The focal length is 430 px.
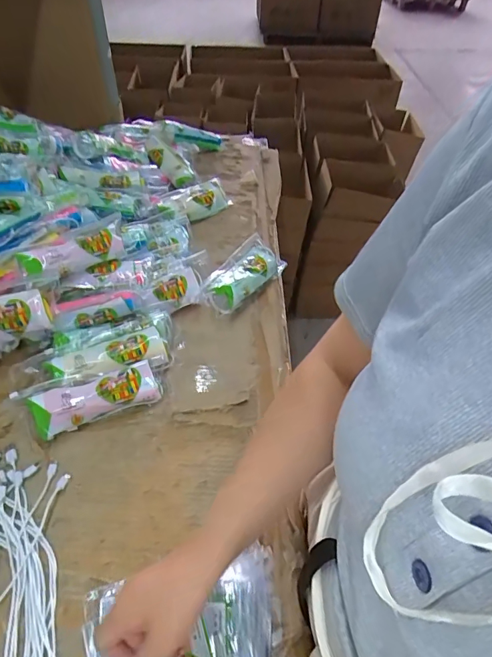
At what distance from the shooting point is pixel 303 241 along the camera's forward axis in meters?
1.484

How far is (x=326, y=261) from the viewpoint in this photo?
63.17 inches

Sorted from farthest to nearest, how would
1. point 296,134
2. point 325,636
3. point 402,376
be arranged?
point 296,134 → point 325,636 → point 402,376

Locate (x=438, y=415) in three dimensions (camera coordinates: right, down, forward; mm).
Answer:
(88, 40, 196)

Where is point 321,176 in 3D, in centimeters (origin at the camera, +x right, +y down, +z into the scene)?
(26.4, -52.6, 148.8)

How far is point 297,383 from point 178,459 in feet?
0.818

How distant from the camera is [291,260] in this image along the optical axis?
150.4cm

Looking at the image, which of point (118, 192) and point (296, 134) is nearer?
point (118, 192)

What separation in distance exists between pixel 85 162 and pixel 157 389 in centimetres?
53.0

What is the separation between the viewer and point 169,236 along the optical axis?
825mm

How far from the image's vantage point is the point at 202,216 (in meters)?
0.936

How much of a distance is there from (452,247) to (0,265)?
63.5 cm

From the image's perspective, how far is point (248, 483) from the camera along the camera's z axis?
39.0 cm

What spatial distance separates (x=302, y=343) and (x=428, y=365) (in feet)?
4.371

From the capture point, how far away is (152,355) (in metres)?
0.641

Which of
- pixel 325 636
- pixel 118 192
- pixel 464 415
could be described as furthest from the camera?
pixel 118 192

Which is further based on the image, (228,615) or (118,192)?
(118,192)

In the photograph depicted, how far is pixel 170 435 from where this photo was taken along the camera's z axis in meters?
0.600

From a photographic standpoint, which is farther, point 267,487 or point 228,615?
point 228,615

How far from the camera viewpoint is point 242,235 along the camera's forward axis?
0.916 m

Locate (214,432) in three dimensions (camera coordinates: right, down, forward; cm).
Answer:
(-4.4, 14.7, 60.6)

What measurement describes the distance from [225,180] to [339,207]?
1.840ft

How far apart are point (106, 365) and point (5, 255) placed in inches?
8.52
